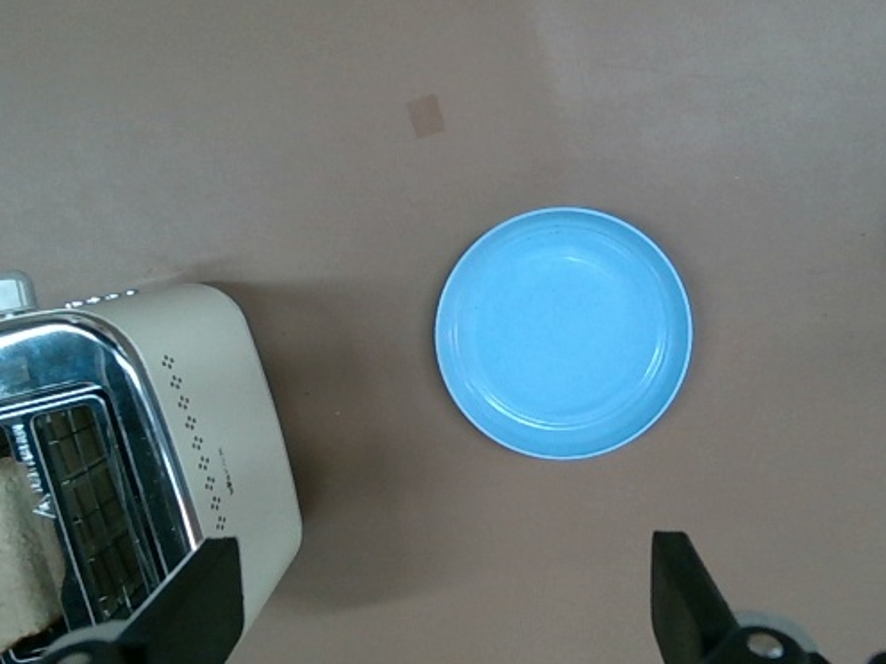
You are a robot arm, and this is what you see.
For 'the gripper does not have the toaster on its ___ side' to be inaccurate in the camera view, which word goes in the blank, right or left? Left
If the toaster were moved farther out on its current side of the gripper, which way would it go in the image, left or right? Left
